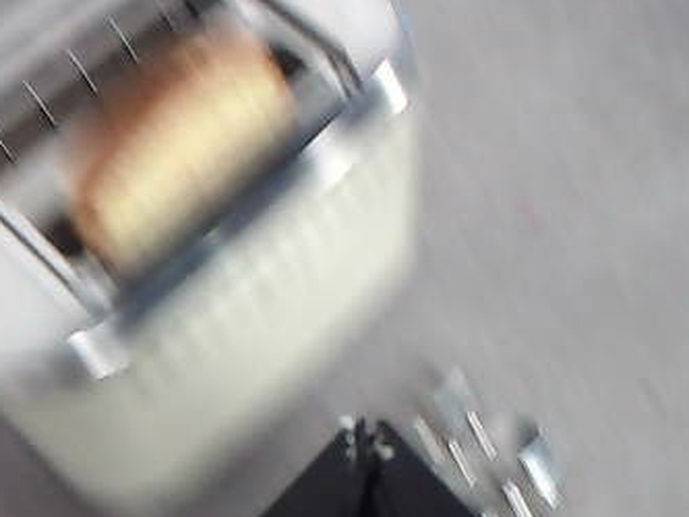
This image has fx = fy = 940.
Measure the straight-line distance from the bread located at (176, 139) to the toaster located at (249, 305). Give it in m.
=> Looks like 0.095 metres.
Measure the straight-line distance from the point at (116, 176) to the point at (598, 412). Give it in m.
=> Looks like 0.317 metres.
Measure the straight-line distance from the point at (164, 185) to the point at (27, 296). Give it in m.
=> Looks like 0.070 metres.
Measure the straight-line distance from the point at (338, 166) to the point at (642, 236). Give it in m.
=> Looks like 0.257 metres.
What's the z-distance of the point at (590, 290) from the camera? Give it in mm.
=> Approximately 573 millimetres.
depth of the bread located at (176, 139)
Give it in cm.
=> Looks like 36.6 centimetres.
